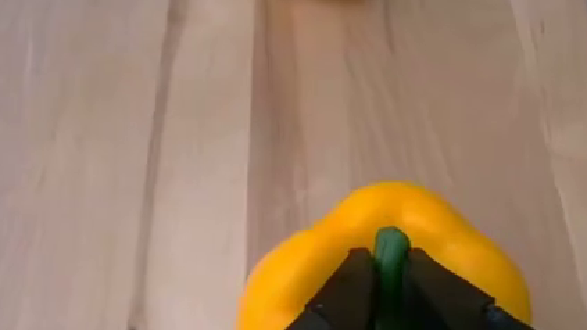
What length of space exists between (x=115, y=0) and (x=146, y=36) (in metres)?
0.033

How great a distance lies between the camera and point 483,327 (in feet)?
0.203

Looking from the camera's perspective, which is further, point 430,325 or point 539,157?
point 539,157

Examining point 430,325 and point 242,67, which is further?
point 242,67

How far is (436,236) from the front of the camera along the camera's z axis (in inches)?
4.40

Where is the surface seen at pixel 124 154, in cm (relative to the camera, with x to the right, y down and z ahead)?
(-7.9, -0.4, 22.2)

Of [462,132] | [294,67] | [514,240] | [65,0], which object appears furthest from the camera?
[65,0]

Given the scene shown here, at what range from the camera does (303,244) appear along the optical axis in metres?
0.114

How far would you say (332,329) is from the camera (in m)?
0.065

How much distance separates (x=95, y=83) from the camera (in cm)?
24.2

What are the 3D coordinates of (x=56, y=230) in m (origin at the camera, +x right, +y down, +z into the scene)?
(-0.105, 0.030, 0.208)

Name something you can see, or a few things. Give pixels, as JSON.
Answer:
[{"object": "yellow pepper", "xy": [380, 264]}]

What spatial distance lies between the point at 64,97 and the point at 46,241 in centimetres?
7.5

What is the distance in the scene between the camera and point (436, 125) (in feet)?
0.706

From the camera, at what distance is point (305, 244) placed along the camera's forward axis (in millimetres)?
114

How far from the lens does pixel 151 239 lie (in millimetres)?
203

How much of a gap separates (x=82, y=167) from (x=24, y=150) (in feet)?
0.103
